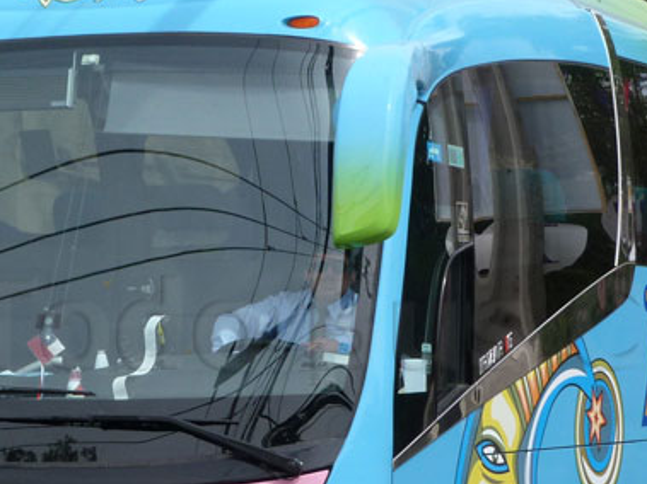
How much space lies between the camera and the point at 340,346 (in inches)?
258

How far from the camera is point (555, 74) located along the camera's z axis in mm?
8391

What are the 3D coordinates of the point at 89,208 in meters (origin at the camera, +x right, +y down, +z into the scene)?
(-0.81, -0.11, 6.83)

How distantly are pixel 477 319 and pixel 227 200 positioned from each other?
1.13 meters

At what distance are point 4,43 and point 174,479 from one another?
6.10ft

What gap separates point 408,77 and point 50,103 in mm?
1372

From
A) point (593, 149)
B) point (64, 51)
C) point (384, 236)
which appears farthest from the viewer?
point (593, 149)

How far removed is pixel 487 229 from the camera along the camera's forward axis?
743cm

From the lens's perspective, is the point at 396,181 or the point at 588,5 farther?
the point at 588,5

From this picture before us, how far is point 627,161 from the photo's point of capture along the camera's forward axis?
905 centimetres

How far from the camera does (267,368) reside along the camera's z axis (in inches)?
255

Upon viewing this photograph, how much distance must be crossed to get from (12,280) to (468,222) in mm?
1685

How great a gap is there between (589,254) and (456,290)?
1414 mm

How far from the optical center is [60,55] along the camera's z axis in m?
7.13

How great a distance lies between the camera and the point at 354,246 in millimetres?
6331

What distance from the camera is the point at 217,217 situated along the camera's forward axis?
6726 millimetres

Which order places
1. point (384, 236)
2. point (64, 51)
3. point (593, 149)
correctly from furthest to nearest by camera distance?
point (593, 149) → point (64, 51) → point (384, 236)

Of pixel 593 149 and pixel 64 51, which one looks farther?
pixel 593 149

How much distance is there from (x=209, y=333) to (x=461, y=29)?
1.77 meters

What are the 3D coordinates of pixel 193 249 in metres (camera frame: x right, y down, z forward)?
(-0.44, 0.03, 6.70)

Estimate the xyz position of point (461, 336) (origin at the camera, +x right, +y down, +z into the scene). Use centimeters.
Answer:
(50, 34, 715)

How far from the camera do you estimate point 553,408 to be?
797 centimetres

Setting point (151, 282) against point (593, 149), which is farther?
point (593, 149)
